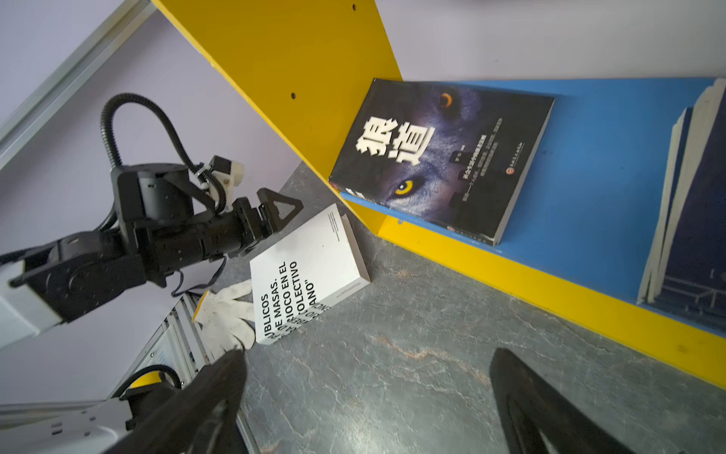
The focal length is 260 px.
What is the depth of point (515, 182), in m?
0.223
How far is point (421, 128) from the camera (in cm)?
29.7
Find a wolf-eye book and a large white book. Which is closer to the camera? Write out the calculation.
Wolf-eye book: at (437, 153), depth ≈ 27.6 cm
Large white book: at (308, 271), depth ≈ 45.0 cm
Depths: 27.6 < 45.0
Closer to the camera: wolf-eye book
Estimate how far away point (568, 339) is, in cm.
29.4
